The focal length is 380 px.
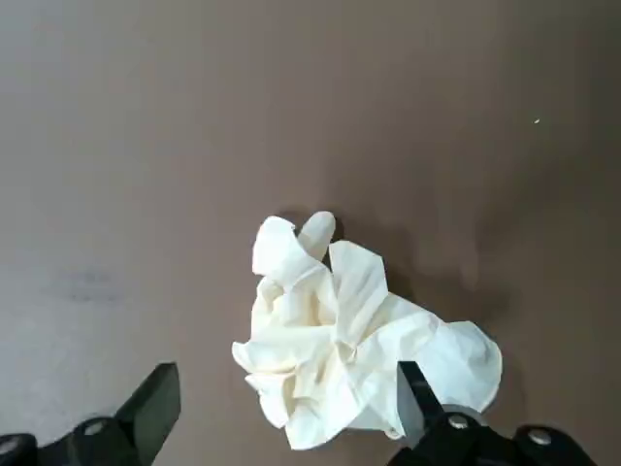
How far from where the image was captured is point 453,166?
218 mm

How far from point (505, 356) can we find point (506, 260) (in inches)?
2.37

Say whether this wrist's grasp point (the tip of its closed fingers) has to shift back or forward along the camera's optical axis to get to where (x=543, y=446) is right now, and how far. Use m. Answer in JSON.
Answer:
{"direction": "back", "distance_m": 0.070}

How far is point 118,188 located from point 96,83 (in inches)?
2.29

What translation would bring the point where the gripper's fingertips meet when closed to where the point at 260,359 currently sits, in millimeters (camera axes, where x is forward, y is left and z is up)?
(40, 18, -10)

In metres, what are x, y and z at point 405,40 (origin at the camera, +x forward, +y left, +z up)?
(0.210, -0.052, 0.109)

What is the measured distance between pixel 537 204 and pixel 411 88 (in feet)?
0.330

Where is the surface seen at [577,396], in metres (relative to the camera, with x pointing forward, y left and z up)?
(0.234, -0.167, -0.102)

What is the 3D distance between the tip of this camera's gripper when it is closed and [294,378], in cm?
4.6

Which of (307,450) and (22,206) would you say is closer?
(22,206)

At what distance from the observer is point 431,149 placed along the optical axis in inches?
8.51

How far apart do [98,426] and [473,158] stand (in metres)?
0.214

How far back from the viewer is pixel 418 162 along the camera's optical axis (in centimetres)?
21.7

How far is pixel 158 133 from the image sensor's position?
209 mm

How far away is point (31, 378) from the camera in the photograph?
8.63 inches

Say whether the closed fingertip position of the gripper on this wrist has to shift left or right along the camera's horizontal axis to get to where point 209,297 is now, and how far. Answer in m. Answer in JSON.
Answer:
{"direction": "left", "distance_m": 0.051}

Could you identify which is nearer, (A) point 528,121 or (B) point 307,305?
(B) point 307,305

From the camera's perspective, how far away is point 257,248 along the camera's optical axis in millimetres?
212

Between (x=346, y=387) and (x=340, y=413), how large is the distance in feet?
0.046

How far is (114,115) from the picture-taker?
20.7cm

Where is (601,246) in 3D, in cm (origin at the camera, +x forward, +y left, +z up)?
(22.5, -17.5, -0.7)

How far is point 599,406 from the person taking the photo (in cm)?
23.6

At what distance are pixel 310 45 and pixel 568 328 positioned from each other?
229mm

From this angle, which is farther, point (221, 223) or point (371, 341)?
point (221, 223)

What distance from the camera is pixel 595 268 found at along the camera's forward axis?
226 mm
